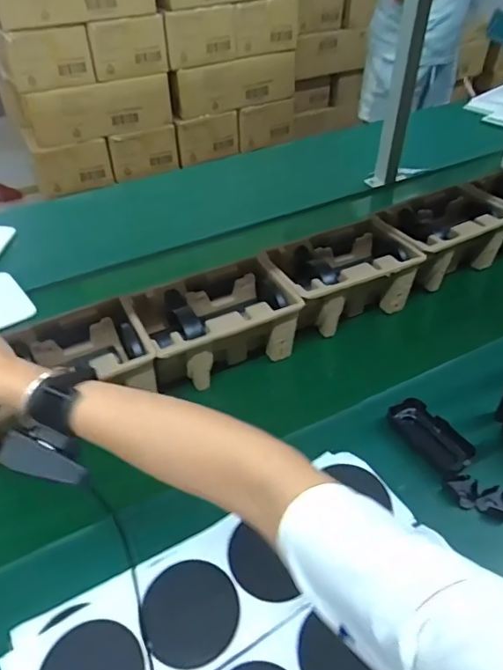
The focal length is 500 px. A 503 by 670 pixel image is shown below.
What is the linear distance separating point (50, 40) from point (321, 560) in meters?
1.764

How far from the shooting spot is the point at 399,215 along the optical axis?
90.0 centimetres

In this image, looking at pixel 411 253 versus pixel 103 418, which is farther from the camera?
pixel 411 253

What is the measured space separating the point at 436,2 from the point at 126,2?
1061 millimetres

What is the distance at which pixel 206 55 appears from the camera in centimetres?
180.9

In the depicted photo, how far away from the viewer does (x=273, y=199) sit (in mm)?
1306

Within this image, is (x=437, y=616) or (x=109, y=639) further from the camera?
(x=109, y=639)

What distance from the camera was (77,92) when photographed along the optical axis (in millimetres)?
1669

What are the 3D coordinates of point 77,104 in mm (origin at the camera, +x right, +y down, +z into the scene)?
(-589, -778, 1685)

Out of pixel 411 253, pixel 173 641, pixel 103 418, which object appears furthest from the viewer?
pixel 411 253

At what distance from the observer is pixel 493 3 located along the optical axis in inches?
69.56

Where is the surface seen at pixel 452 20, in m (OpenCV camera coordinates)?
(0.691, -1.083, 1.771)

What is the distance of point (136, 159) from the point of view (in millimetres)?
1876

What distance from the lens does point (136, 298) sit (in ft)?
2.281

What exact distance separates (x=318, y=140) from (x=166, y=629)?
1.106 m

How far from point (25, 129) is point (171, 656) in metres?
1.732

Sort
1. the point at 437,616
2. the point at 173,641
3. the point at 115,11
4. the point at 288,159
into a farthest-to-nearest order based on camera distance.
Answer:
1. the point at 115,11
2. the point at 288,159
3. the point at 173,641
4. the point at 437,616

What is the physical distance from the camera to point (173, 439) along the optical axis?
13.46 inches

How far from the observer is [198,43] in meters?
1.779

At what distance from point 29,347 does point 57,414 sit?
0.926ft

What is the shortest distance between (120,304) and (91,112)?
4.304 feet

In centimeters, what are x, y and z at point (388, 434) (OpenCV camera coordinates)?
(17.1, 12.5, 62.6)

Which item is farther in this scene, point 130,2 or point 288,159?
point 130,2
